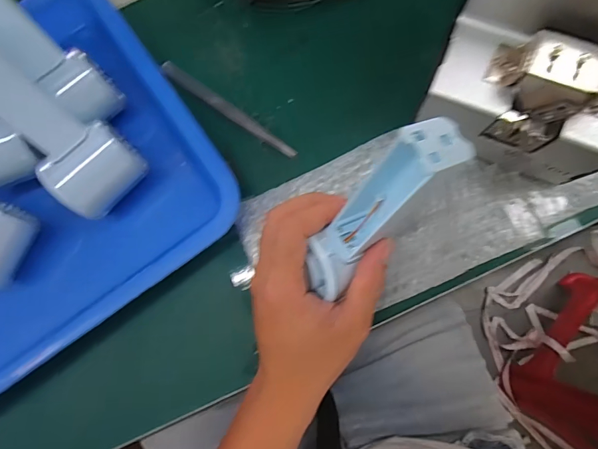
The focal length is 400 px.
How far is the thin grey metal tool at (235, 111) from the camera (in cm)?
33.7
